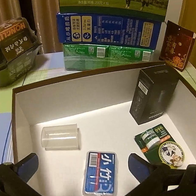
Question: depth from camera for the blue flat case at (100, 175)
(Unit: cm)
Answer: About 25.5 cm.

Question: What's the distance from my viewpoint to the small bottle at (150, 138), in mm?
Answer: About 299 mm.

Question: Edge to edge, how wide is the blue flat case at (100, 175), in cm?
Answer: About 5.1 cm.

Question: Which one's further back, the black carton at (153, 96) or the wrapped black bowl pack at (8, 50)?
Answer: The wrapped black bowl pack.

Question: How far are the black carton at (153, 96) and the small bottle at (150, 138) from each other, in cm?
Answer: About 8.5 cm.

